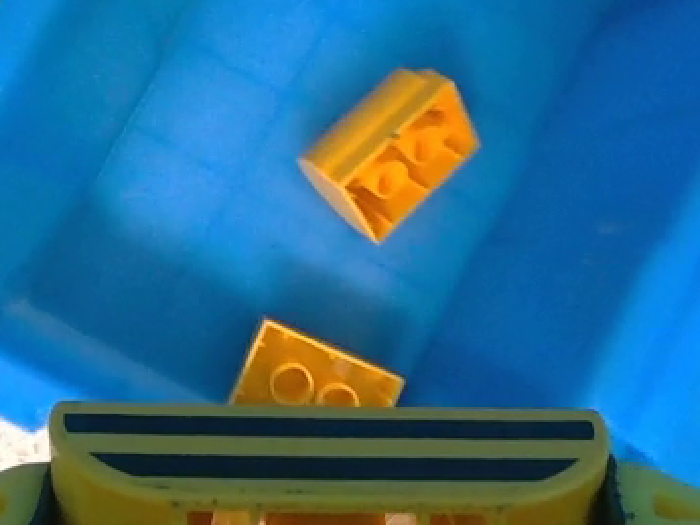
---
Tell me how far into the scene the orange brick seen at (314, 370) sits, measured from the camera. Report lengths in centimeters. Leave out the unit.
24.1
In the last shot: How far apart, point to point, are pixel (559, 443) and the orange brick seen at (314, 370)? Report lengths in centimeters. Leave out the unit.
16.2
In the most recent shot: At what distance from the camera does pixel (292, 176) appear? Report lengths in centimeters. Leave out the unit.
26.1
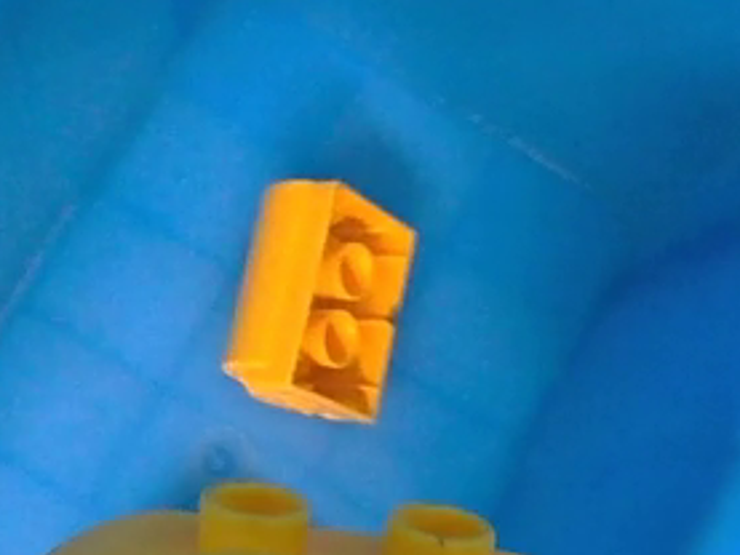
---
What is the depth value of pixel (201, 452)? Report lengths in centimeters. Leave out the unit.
24.8
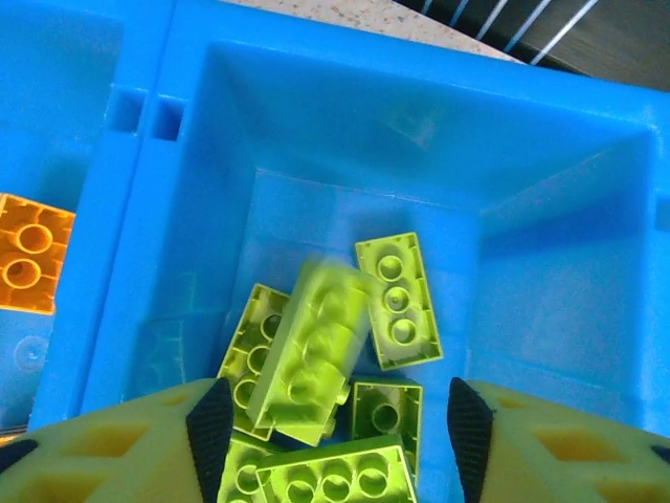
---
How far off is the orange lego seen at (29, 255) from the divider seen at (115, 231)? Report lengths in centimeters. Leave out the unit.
11.1
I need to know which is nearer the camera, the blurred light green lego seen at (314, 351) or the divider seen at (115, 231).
divider
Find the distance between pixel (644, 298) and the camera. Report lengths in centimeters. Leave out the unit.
11.4
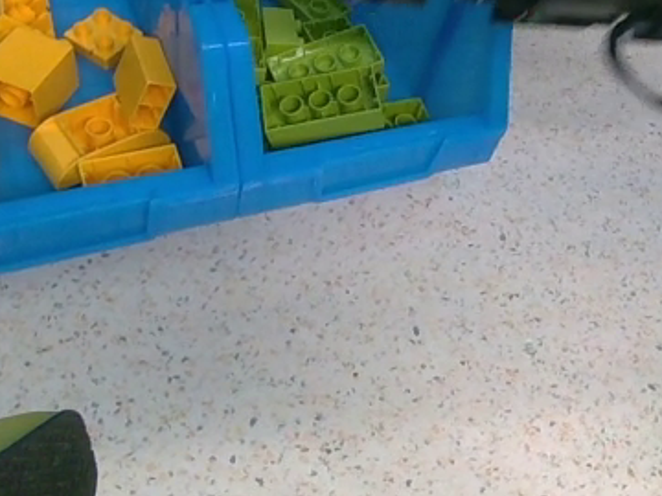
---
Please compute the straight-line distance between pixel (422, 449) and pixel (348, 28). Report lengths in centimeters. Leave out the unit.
26.7
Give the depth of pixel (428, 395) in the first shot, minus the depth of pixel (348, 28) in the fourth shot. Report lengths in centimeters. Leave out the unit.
-21.8
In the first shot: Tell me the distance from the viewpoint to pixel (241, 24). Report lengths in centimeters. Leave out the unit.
25.7
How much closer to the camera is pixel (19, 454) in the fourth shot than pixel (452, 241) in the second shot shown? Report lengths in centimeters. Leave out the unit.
18.4
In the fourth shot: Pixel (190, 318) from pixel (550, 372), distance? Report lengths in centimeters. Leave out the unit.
19.0
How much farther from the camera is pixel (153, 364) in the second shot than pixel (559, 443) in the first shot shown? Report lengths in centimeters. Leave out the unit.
16.8
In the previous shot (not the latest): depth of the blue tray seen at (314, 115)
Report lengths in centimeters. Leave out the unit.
14.2
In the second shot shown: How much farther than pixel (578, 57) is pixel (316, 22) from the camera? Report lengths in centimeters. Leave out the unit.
3.7
